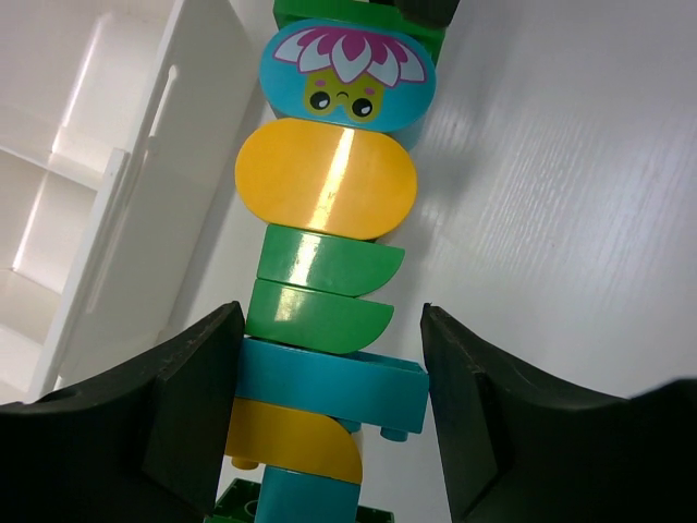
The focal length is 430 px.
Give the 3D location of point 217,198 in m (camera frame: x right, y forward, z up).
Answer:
(-0.085, 0.269, 0.040)

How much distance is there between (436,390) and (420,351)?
4.68 inches

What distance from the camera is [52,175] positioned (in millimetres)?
291

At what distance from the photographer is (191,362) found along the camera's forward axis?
0.321ft

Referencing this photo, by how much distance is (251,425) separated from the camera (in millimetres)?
133

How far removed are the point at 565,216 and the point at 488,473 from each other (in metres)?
0.186

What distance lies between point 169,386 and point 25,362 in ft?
0.940

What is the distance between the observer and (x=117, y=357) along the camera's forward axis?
0.235 m

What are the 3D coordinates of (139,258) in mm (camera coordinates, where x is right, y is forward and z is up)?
(-110, 219, 2)

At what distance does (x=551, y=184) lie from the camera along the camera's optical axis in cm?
23.1

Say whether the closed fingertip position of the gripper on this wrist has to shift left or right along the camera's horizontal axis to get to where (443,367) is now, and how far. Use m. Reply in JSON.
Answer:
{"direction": "right", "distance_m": 0.032}

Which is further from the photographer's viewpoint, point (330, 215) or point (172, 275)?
point (172, 275)

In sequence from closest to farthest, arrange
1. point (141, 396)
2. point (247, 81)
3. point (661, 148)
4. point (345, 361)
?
point (141, 396) → point (345, 361) → point (661, 148) → point (247, 81)

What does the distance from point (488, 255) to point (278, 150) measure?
0.141 m

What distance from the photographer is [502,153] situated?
9.29 inches

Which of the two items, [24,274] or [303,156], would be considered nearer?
[303,156]

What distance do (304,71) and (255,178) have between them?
0.041 m

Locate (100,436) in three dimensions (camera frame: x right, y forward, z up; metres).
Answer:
(-0.037, 0.063, -0.026)

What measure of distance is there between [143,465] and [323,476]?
0.231 feet

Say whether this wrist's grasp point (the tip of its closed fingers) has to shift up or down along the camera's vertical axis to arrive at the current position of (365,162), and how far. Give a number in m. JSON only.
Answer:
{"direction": "up", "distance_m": 0.051}

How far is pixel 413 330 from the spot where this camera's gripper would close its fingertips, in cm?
10.7

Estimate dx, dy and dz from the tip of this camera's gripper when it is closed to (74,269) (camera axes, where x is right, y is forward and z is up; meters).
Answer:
(-0.113, 0.033, 0.015)

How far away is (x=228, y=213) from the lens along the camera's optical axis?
268 millimetres

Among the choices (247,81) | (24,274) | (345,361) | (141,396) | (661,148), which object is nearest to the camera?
(141,396)

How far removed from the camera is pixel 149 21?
0.278m

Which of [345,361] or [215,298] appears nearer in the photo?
[345,361]

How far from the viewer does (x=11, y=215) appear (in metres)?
0.282
